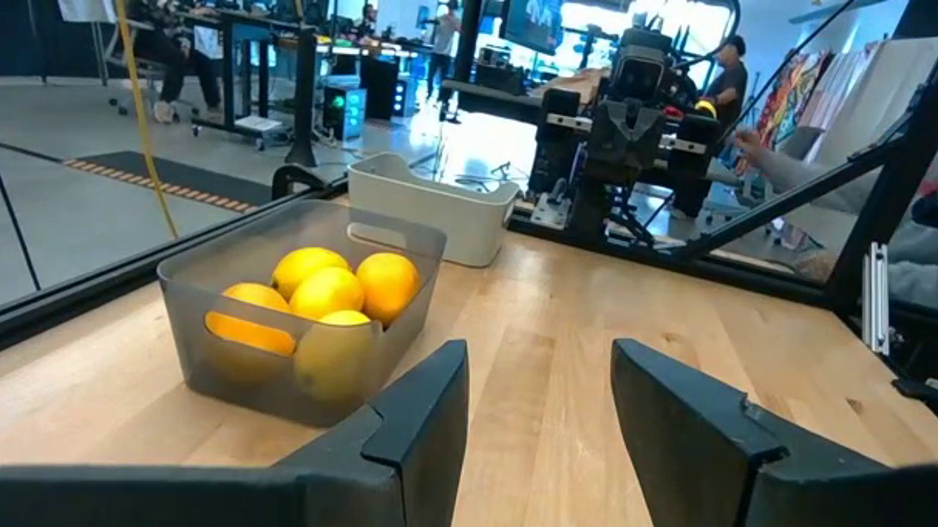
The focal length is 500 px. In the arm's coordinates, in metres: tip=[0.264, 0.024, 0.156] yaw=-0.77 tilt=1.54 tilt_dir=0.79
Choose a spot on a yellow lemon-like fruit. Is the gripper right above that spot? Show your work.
Yellow lemon-like fruit: pixel (308, 260)
Where the gripper would land: below the picture
Gap right in the picture ≈ -0.141 m
Gap up in the picture ≈ 0.286 m
Picture right, in the arm's axes = (cos(yaw), sin(yaw)) = (cos(-0.77), sin(-0.77)) = (0.718, -0.696)
Picture up, in the arm's axes = (-sin(yaw), cos(yaw)) = (0.696, 0.718)
Move = gap right × picture right + gap up × picture up = -0.141 × (0.718, -0.696) + 0.286 × (0.696, 0.718) = (0.098, 0.303) m
Goal = tip + move = (0.264, 0.024) + (0.098, 0.303) = (0.362, 0.327) m
Distance to move = √(0.098² + 0.303²) = 0.318 m
Lined up (within 0.02 m)? 0.318 ≥ 0.02, so no
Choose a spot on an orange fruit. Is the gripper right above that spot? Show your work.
Orange fruit: pixel (232, 329)
Where the gripper would land: below the picture
Gap right in the picture ≈ -0.144 m
Gap up in the picture ≈ 0.164 m
Picture right, in the arm's axes = (cos(yaw), sin(yaw)) = (cos(-0.77), sin(-0.77)) = (0.718, -0.696)
Picture up, in the arm's axes = (-sin(yaw), cos(yaw)) = (0.696, 0.718)
Move = gap right × picture right + gap up × picture up = -0.144 × (0.718, -0.696) + 0.164 × (0.696, 0.718) = (0.011, 0.218) m
Goal = tip + move = (0.264, 0.024) + (0.011, 0.218) = (0.275, 0.242) m
Distance to move = √(0.011² + 0.218²) = 0.218 m
Lined up (within 0.02 m)? 0.218 ≥ 0.02, so no
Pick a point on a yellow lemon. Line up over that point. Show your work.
Yellow lemon: pixel (328, 294)
Where the gripper would land: below the picture
Gap right in the picture ≈ -0.110 m
Gap up in the picture ≈ 0.239 m
Picture right, in the arm's axes = (cos(yaw), sin(yaw)) = (cos(-0.77), sin(-0.77)) = (0.718, -0.696)
Picture up, in the arm's axes = (-sin(yaw), cos(yaw)) = (0.696, 0.718)
Move = gap right × picture right + gap up × picture up = -0.110 × (0.718, -0.696) + 0.239 × (0.696, 0.718) = (0.087, 0.248) m
Goal = tip + move = (0.264, 0.024) + (0.087, 0.248) = (0.351, 0.272) m
Distance to move = √(0.087² + 0.248²) = 0.263 m
Lined up before the move (within 0.02 m)? 0.263 ≥ 0.02, so no
